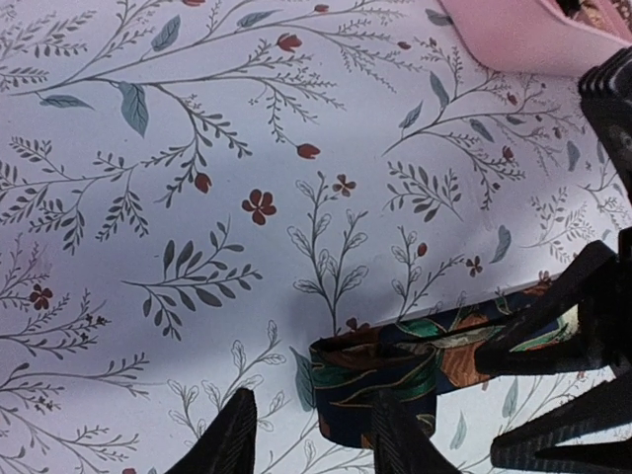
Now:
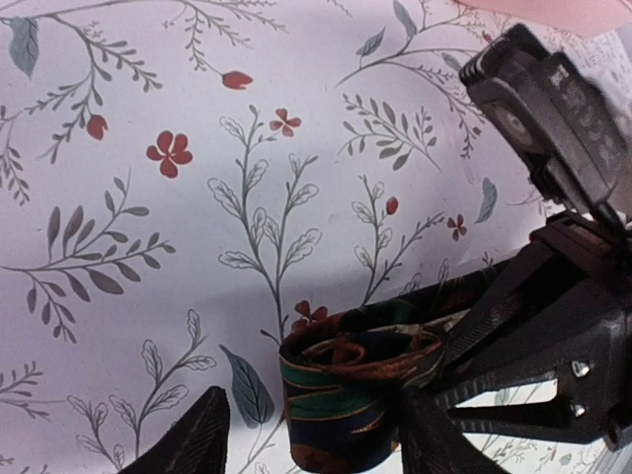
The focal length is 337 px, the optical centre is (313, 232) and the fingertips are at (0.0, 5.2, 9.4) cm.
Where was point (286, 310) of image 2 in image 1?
[340, 324]
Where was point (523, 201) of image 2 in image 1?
[536, 244]
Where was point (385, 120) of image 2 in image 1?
[420, 182]
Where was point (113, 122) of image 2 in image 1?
[215, 180]
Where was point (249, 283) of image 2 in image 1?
[314, 304]
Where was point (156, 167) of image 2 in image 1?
[249, 216]
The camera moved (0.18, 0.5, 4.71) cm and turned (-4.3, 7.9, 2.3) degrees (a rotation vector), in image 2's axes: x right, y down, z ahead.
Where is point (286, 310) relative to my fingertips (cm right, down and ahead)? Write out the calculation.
Match in image 1: (340, 324)
Lens distortion: too large to triangulate
Depth by eye ≈ 12.1 cm
Right of the camera = (x - centre x) × depth / focal length = (286 - 313) × 12.1 / 337 = -1.0 cm
Down from the camera = (y - centre y) × depth / focal length = (310 - 232) × 12.1 / 337 = 2.8 cm
Offset = (right, down, depth) - fingertips = (-1.0, 2.8, 12.1) - (0.0, 5.2, 9.4) = (-1.0, -2.4, 2.7) cm
Between the fingers? no
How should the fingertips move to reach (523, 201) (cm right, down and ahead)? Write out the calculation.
Match in image 1: (536, 244)
Lens distortion: too large to triangulate
Depth by eye ≈ 17.3 cm
Right of the camera ≈ 12.5 cm
Down from the camera ≈ -1.8 cm
Offset = (right, down, depth) - fingertips = (12.5, -1.8, 17.3) - (0.0, 5.2, 9.4) = (12.5, -7.0, 7.9) cm
Between the fingers? no
